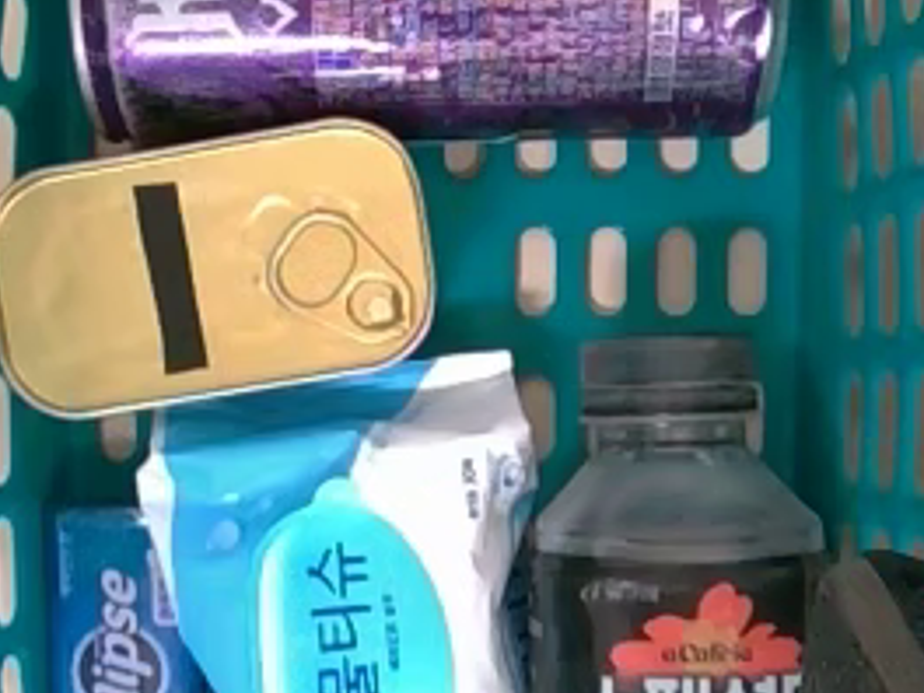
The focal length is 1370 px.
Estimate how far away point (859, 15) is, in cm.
30.9
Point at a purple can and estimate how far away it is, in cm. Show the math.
Pixel: (617, 5)
Edge pixels: (75, 19), (785, 6)
Size in the image = sqrt((785 - 75)^2 + (19 - 6)^2) = 710 px
Actual size: about 15.3 cm
Distance from the camera = focal length * actual size / size in the image = 1370 * 15.3 / 710 = 29.5 cm
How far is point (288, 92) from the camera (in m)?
0.30
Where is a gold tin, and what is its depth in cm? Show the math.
Pixel: (243, 264)
Edge pixels: (188, 148), (228, 393)
Size in the image = sqrt((228 - 188)^2 + (393 - 148)^2) = 248 px
Actual size: about 5.6 cm
Distance from the camera = focal length * actual size / size in the image = 1370 * 5.6 / 248 = 30.9 cm
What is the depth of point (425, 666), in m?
0.31
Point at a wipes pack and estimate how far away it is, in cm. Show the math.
Pixel: (337, 526)
Edge pixels: (195, 656), (510, 638)
Size in the image = sqrt((510 - 195)^2 + (656 - 638)^2) = 316 px
Actual size: about 7.2 cm
Distance from the camera = focal length * actual size / size in the image = 1370 * 7.2 / 316 = 31.2 cm
